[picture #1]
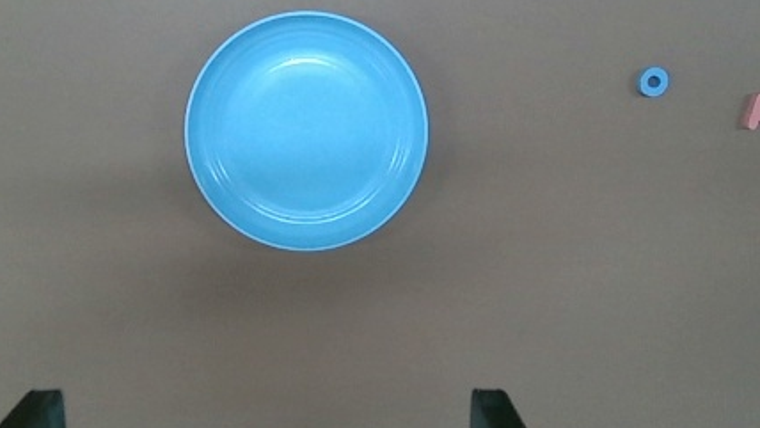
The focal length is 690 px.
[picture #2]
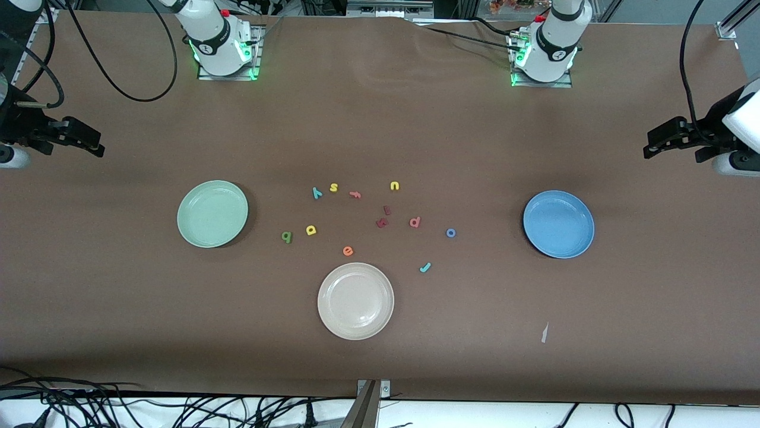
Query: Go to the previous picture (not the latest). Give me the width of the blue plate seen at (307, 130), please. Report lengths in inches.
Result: 8 inches
